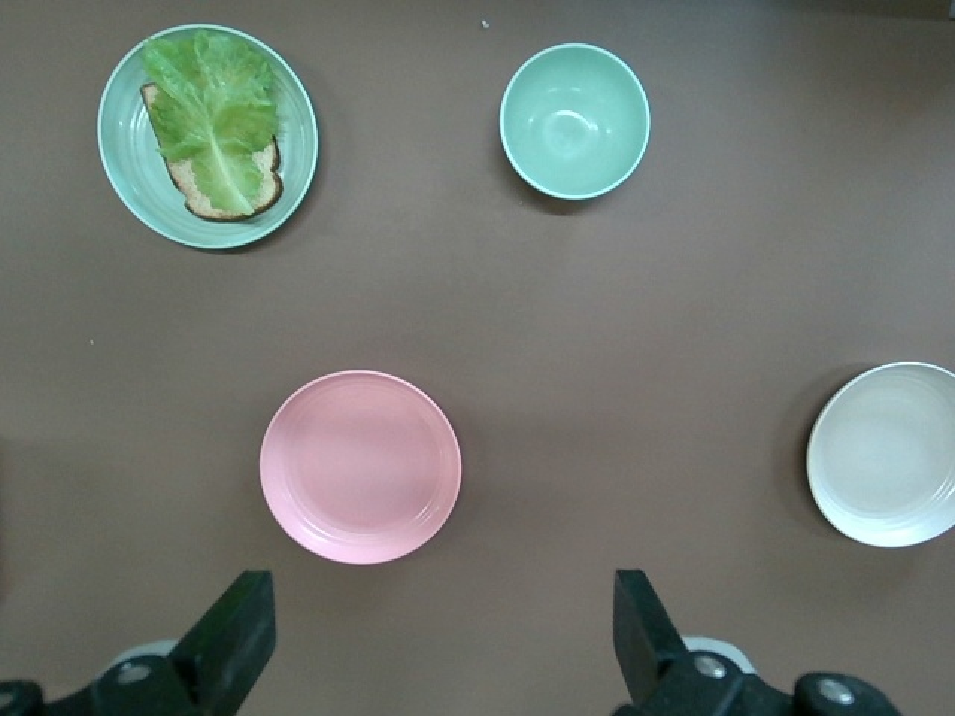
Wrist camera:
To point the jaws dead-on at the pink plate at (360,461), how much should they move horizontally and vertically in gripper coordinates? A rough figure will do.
0.12 m left / 0.08 m down.
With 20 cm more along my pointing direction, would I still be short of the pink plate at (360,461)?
Yes.
